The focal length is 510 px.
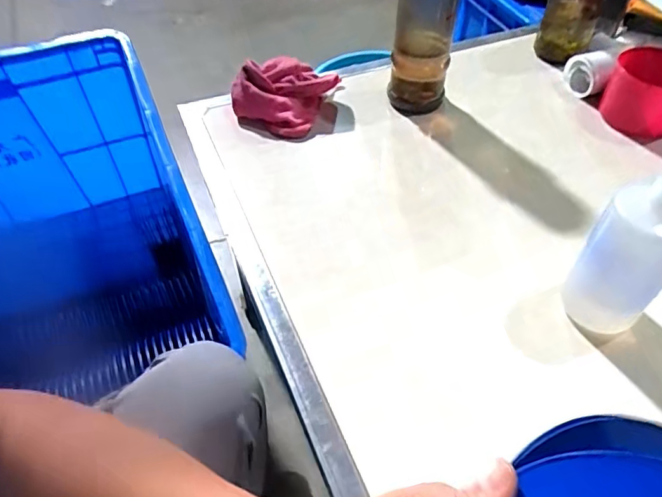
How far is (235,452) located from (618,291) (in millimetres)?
350

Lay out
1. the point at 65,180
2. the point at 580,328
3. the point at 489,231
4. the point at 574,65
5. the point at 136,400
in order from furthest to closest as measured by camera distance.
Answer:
the point at 65,180 > the point at 574,65 > the point at 489,231 > the point at 580,328 > the point at 136,400

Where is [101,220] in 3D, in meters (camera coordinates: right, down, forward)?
(-0.499, -0.062, 1.112)

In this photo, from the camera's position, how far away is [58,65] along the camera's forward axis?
82.4 centimetres

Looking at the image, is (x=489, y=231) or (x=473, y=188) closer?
(x=489, y=231)

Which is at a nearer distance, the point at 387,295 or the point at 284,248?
the point at 387,295

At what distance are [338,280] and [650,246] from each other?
27.5 centimetres

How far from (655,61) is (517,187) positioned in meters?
0.24

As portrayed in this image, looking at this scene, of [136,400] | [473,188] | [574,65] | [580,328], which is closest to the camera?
[136,400]

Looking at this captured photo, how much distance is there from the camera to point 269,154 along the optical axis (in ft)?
2.26

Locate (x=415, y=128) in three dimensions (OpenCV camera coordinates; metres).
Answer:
(0.118, -0.167, 0.713)

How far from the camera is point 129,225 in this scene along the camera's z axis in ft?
3.63

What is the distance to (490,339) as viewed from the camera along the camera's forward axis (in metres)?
0.47

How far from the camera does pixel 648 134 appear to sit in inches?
26.53

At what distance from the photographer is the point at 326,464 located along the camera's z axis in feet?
1.38

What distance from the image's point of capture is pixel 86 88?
0.87 m

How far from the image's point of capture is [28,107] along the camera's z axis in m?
0.86

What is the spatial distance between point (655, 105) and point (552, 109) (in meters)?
0.14

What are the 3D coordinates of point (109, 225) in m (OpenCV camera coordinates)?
(-0.484, -0.049, 1.117)

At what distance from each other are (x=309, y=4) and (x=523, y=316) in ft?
6.61

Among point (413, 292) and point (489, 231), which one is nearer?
point (413, 292)

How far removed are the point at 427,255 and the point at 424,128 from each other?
0.26 meters

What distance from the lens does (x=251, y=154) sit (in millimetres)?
707
